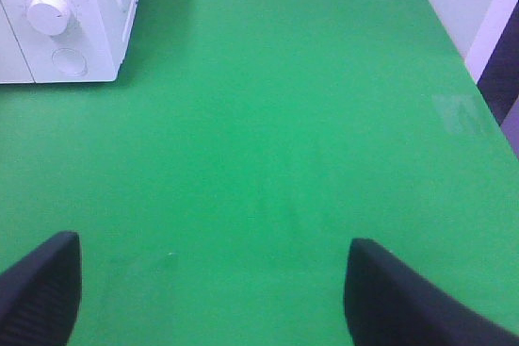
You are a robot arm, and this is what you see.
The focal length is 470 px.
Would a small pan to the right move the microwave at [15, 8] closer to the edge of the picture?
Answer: Yes
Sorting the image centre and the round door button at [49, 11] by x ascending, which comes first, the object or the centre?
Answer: The object
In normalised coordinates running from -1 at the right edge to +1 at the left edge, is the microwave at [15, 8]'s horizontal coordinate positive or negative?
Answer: Positive
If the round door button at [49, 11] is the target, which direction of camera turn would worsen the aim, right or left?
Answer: Right
